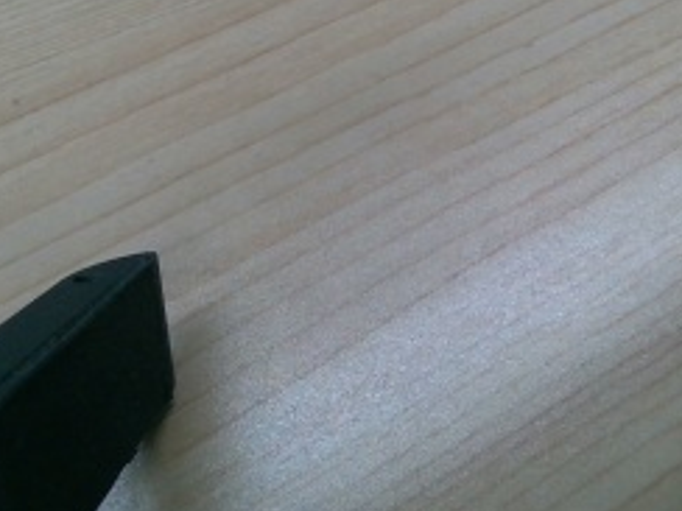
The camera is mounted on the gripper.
Question: Give me the depth of the spot at (306, 205).
Answer: Looks like 15.1cm.

Question: The pale wooden table at (434, 113) — depth? If something is missing from the image, reply not visible.
Answer: About 15.8cm from the camera.

Question: How far does the spot at (487, 476) lie from the point of view of this shot?
Answer: Approximately 12.2cm.

